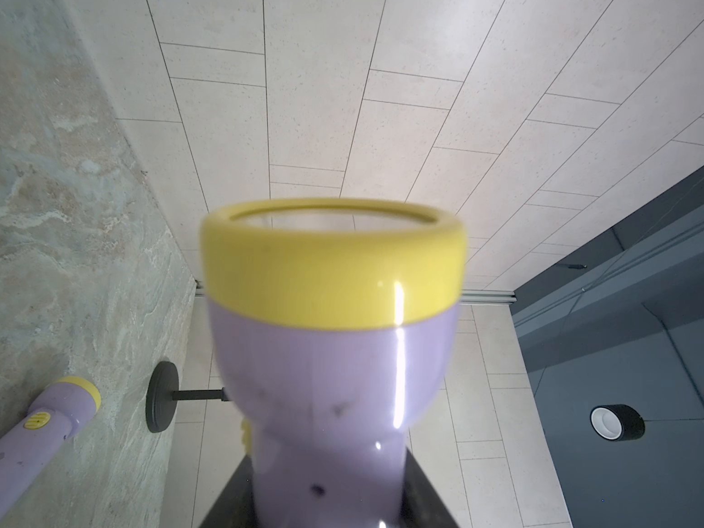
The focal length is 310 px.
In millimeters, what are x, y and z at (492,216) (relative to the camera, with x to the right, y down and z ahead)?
(288, -89, 665)

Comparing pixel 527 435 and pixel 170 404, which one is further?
pixel 527 435

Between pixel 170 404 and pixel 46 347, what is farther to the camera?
pixel 170 404

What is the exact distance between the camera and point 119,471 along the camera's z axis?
375 millimetres

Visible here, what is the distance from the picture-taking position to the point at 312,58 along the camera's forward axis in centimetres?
38.8

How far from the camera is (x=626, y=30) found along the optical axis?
0.402 metres

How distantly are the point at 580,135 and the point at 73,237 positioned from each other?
2.285 feet

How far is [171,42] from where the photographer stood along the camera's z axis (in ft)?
1.158

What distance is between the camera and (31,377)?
0.237 metres

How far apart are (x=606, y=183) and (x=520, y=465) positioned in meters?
0.642

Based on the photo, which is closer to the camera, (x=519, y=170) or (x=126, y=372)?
(x=126, y=372)

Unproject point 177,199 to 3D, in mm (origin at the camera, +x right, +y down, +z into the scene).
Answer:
(-318, -109, 537)

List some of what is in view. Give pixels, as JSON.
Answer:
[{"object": "flashlight", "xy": [330, 363]}]

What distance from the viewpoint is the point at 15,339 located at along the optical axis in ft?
0.732

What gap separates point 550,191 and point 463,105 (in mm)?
280

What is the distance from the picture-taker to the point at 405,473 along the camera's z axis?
8.0 centimetres

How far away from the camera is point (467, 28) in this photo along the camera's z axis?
38.3 cm

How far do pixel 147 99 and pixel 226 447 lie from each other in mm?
637
